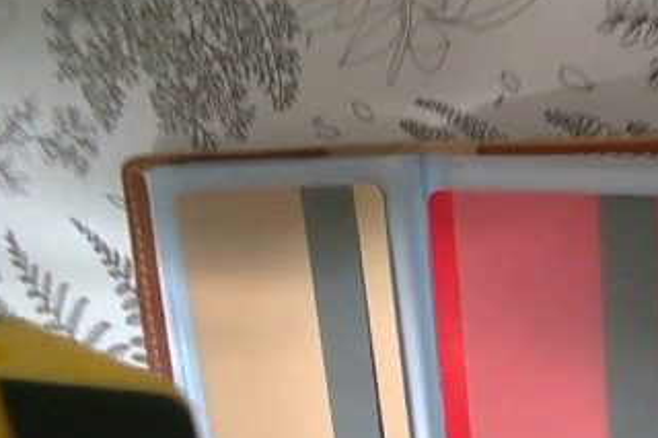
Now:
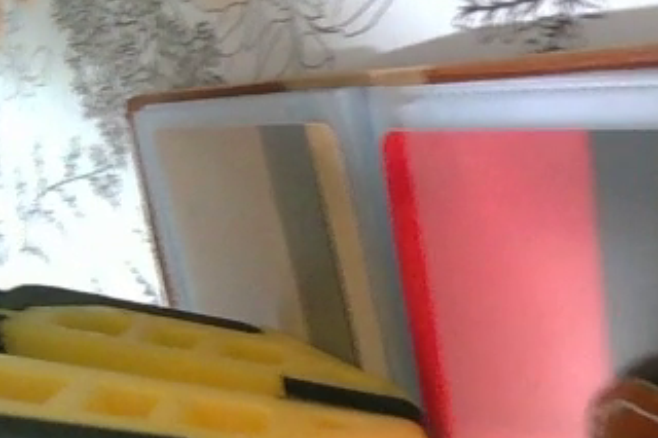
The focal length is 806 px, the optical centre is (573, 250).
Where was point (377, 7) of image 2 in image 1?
[514, 7]
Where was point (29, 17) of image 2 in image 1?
out of view
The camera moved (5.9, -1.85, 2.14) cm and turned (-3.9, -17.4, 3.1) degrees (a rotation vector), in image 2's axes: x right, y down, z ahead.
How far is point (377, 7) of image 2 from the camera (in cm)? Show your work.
In image 1: (514, 7)
Lens distortion: small
Corrected for the turn = (514, 7) rotated by (3.9, 17.4, -3.1) degrees = (748, -64)
Disparity in x = 748 - 377 = 371 px
Pixels from centre = 748 - 573 = 175 px
Depth = (focal length · move right - pixels from centre · move ahead) / disparity = (806 · 5.9 - 175 · 2.14) / 371 = (4755.4 - 374.5) / 371 = 4380.9 / 371 = 11.8 cm
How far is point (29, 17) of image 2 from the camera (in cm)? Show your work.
In image 1: out of view, so can't triangulate
Depth by eye ≈ 21.3 cm
